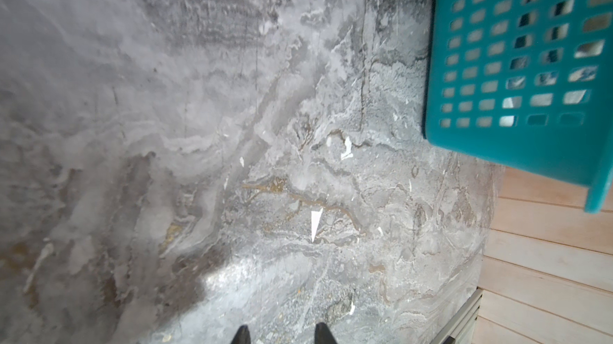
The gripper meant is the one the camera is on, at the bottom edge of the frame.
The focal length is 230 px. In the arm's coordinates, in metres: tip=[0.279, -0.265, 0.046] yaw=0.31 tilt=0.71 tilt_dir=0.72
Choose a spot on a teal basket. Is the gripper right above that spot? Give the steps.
Teal basket: at (524, 105)
Spot straight below the gripper: (239, 298)
Gap right in the picture: about 0.167 m
Gap up in the picture: about 0.097 m
Picture right, in the arm's axes = (cos(yaw), sin(yaw)) = (cos(0.31), sin(0.31)) = (0.952, 0.305)
Picture up, in the arm's axes = (-sin(yaw), cos(yaw)) = (-0.305, 0.952)
Move = gap right * picture right + gap up * picture up = 0.167 * (0.952, 0.305) + 0.097 * (-0.305, 0.952) = (0.129, 0.143) m
New position = tip + move = (0.279, -0.265) + (0.129, 0.143) = (0.408, -0.122) m
Length of the move = sqrt(0.129^2 + 0.143^2) = 0.193 m
Lined up (within 0.02 m)? 0.193 >= 0.02, so no
